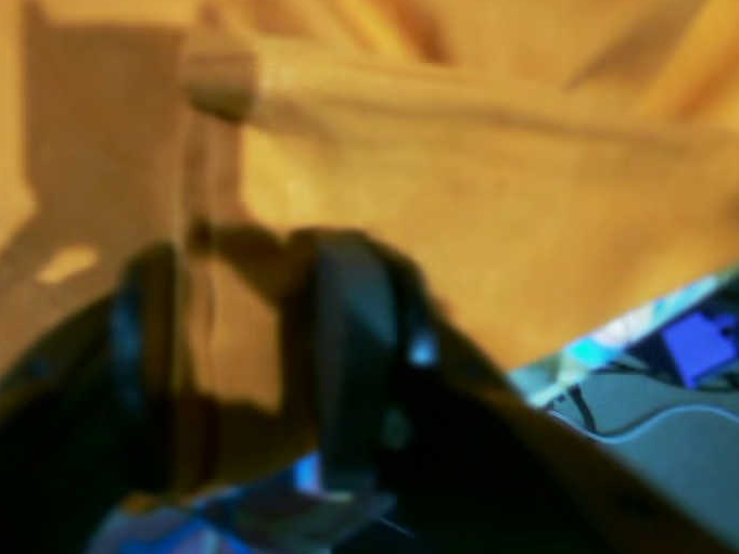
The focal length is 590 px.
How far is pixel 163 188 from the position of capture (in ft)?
0.359

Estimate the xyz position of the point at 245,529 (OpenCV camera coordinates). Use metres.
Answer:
(-0.027, 0.056, 0.123)

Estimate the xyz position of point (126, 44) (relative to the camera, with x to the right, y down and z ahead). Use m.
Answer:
(-0.045, -0.043, 0.105)

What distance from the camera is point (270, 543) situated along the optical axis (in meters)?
0.126

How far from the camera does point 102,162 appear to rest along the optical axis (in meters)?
0.106

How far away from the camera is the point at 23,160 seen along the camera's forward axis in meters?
0.103

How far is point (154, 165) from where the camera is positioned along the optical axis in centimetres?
10.9

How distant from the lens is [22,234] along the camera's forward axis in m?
0.104

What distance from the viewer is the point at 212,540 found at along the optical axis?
4.81 inches

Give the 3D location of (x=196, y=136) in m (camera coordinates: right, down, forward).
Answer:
(-0.033, -0.027, 0.110)

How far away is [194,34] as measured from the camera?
10.8 centimetres

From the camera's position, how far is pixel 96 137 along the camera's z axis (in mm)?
106

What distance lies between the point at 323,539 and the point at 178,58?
0.347ft
